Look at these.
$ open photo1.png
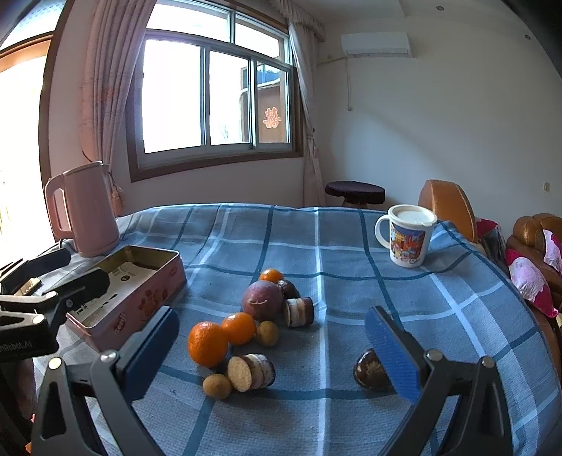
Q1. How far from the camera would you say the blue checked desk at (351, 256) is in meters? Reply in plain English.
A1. 0.42 meters, roughly.

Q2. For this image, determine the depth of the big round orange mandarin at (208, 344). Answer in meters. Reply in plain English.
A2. About 0.18 meters from the camera.

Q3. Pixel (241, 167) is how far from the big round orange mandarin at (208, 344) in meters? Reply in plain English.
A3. My estimate is 1.75 meters.

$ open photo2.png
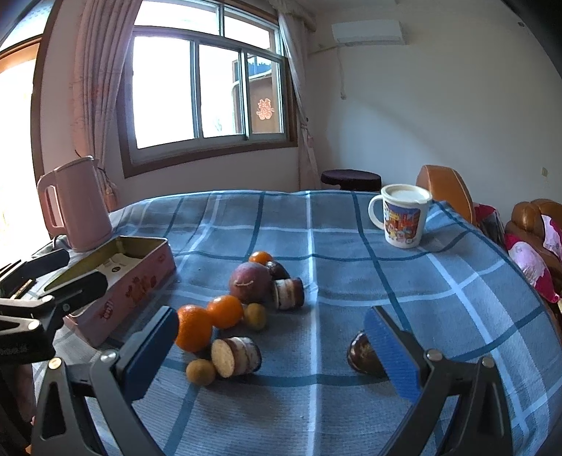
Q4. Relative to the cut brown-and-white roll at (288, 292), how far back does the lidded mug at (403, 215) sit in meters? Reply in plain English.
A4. Close to 0.10 meters.

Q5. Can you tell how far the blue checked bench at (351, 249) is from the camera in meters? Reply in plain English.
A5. It's 0.37 meters away.

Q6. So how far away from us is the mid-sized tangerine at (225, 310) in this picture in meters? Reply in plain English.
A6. Maybe 0.21 meters.

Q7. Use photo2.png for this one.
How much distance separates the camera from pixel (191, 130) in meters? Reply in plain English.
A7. 1.48 meters or so.

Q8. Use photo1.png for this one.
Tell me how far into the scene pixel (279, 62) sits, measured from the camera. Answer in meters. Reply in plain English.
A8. Approximately 1.89 meters.

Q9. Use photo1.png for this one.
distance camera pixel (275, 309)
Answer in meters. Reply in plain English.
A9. Maybe 0.24 meters.

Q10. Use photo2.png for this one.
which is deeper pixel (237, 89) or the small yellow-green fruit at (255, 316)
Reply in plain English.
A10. Pixel (237, 89) lies farther out.

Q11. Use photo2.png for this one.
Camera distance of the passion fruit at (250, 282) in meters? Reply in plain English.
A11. About 0.23 meters.

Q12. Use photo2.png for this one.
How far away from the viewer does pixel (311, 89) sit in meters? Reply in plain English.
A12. That's 2.38 meters.

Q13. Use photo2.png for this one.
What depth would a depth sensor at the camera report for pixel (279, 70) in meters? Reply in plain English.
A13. 2.03 meters.

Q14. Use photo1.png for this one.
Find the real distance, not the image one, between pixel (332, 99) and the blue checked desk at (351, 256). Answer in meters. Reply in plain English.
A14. That's roughly 2.57 meters.

